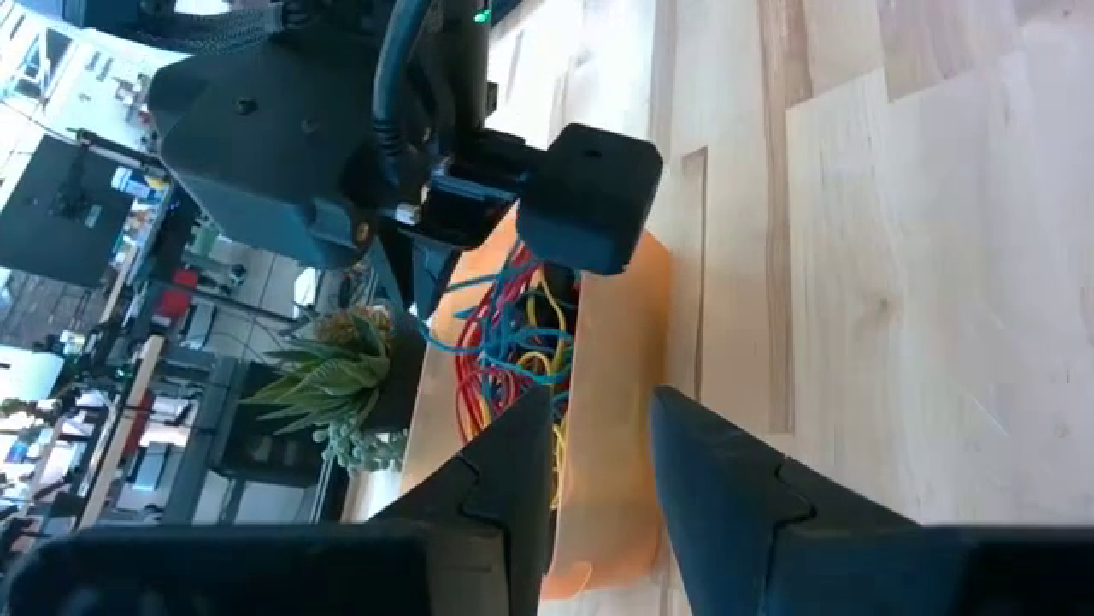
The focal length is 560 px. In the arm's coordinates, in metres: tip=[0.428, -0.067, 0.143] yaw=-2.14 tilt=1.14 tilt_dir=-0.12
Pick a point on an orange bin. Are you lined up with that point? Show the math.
Orange bin: pixel (609, 514)
Spot straight below the gripper: (846, 529)
Offset right in the picture ≈ -0.077 m
Offset up in the picture ≈ 0.013 m
Picture right, in the arm's axes = (cos(yaw), sin(yaw)) = (cos(-2.14), sin(-2.14)) = (-0.539, -0.842)
Picture up, in the arm's axes = (-sin(yaw), cos(yaw)) = (0.842, -0.539)
Move = offset right × picture right + offset up × picture up = -0.077 × (-0.539, -0.842) + 0.013 × (0.842, -0.539) = (0.052, 0.058) m
Goal = tip + move = (0.428, -0.067) + (0.052, 0.058) = (0.480, -0.009) m
Length of the move = √(0.052² + 0.058²) = 0.078 m
Lined up (within 0.02 m)? 0.078 ≥ 0.02, so no
